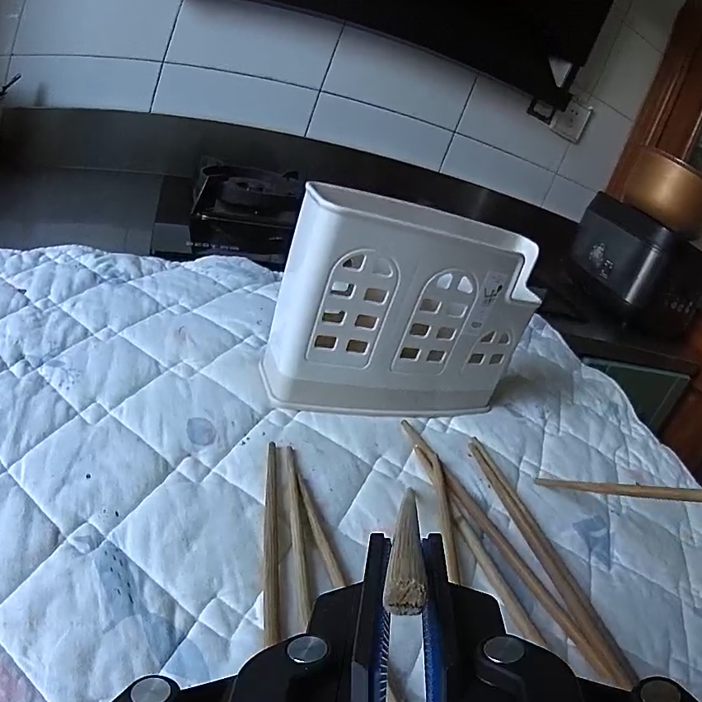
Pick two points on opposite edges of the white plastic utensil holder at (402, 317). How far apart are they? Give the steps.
Actual span ≈ 16.0 cm
Edges: (378, 416), (430, 208)
Span in the image = √((430 - 378)² + (416 - 208)²) = 214 px
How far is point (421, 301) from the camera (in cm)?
32.8
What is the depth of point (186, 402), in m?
0.31
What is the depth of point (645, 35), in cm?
97.5
